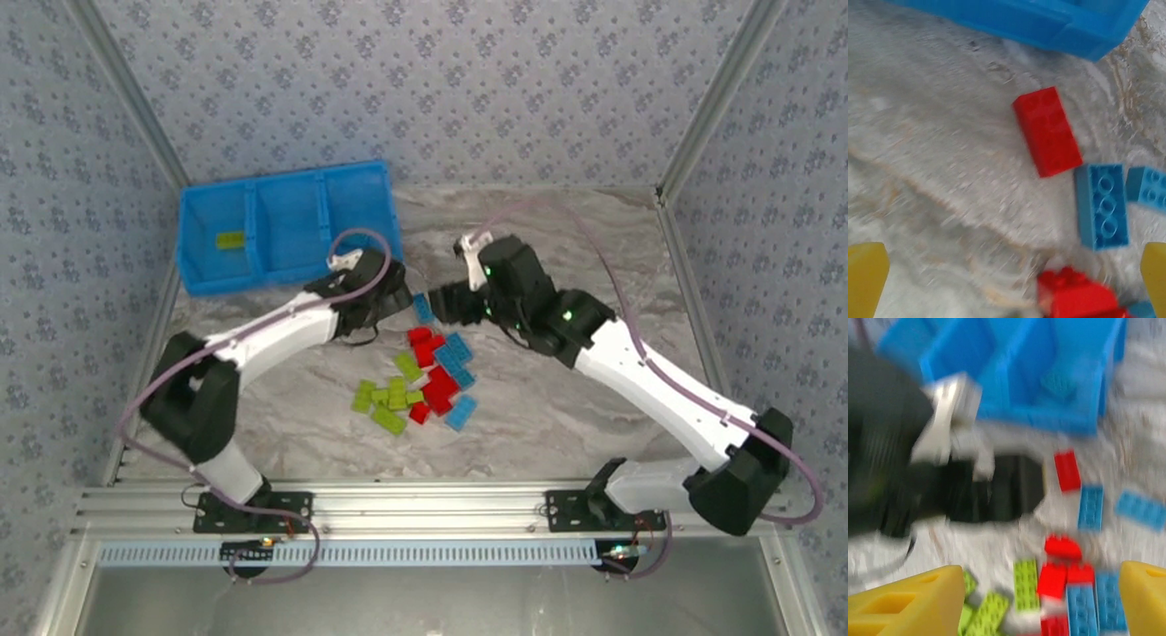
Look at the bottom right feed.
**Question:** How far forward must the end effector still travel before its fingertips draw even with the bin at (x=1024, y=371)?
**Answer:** 39.8 cm.

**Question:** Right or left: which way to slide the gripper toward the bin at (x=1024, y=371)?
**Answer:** Left.

